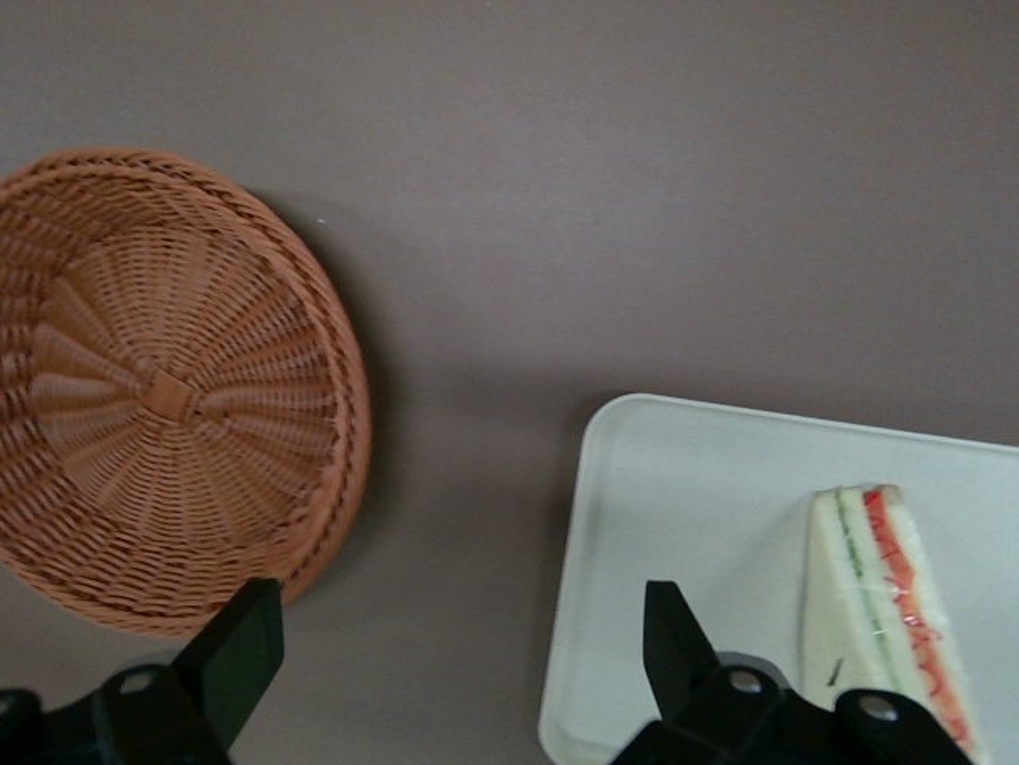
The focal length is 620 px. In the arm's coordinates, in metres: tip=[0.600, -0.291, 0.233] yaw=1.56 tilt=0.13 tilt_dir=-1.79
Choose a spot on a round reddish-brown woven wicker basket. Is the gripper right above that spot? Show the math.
Round reddish-brown woven wicker basket: at (185, 431)
Spot straight below the gripper: (538, 423)
Offset right in the picture ≈ -0.232 m
Offset up in the picture ≈ -0.007 m
Picture right, in the arm's axes = (cos(yaw), sin(yaw)) = (cos(1.56), sin(1.56)) = (0.011, 1.000)
Picture up, in the arm's axes = (-sin(yaw), cos(yaw)) = (-1.000, 0.011)
Move = offset right · picture right + offset up · picture up = -0.232 · (0.011, 1.000) + (-0.007) · (-1.000, 0.011) = (0.004, -0.232) m
Target = tip + move = (0.600, -0.291) + (0.004, -0.232) = (0.604, -0.523) m
Length of the move = √(0.004² + (-0.232)²) = 0.232 m
Lined up (within 0.02 m)? 0.232 ≥ 0.02, so no
